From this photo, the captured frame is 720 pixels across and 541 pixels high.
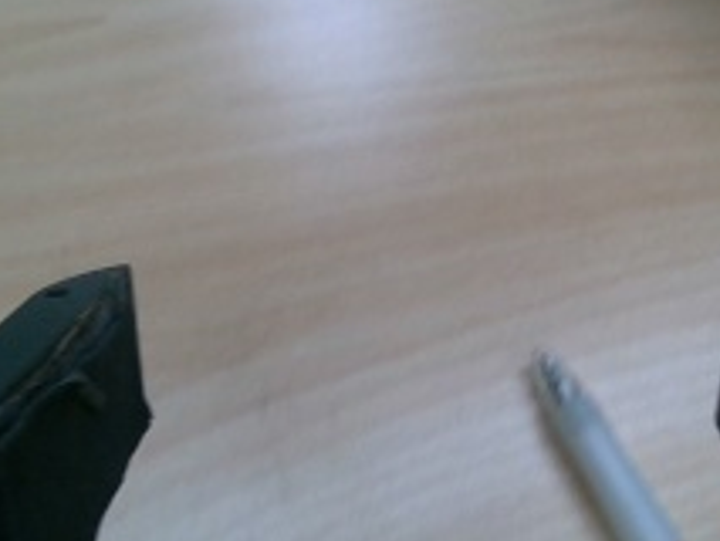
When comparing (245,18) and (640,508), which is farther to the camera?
(245,18)

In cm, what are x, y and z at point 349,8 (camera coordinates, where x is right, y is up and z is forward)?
(-0.4, 9.3, 26.3)

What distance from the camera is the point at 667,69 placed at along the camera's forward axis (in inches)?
9.89

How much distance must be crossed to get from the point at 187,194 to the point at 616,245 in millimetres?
123

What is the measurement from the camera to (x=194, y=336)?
0.187 metres

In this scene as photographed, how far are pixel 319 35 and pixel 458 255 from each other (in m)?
0.101

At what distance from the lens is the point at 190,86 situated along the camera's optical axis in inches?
9.32

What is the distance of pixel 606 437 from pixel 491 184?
0.274ft

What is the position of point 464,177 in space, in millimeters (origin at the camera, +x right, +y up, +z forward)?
(31, 27, 219)

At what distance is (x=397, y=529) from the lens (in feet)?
0.531

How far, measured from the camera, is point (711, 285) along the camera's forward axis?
200 millimetres

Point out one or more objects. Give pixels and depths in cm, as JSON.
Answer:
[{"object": "silver pen", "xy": [637, 535], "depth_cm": 15.9}]

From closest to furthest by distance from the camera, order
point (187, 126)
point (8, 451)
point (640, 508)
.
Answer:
1. point (8, 451)
2. point (640, 508)
3. point (187, 126)

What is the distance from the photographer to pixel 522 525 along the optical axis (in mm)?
163

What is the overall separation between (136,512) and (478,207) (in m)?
0.122

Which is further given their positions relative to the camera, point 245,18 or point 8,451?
point 245,18

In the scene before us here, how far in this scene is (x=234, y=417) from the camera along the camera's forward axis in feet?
0.575

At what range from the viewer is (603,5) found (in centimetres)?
27.0
